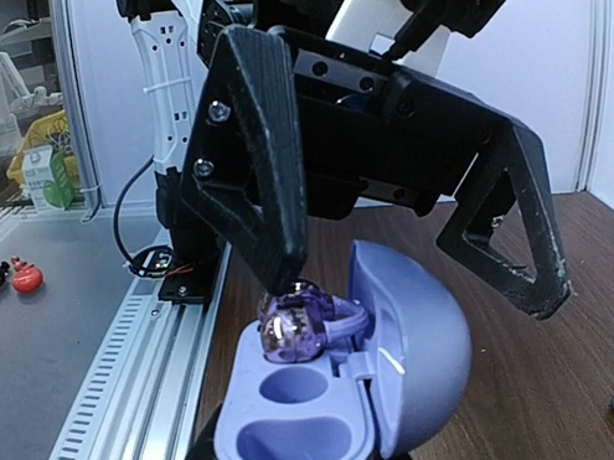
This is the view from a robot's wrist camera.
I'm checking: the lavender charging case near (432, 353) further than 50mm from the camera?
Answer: Yes.
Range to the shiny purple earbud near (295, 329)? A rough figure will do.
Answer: 84mm.
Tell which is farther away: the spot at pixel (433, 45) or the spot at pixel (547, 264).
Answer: The spot at pixel (433, 45).
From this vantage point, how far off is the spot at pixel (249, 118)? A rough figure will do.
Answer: 106mm.
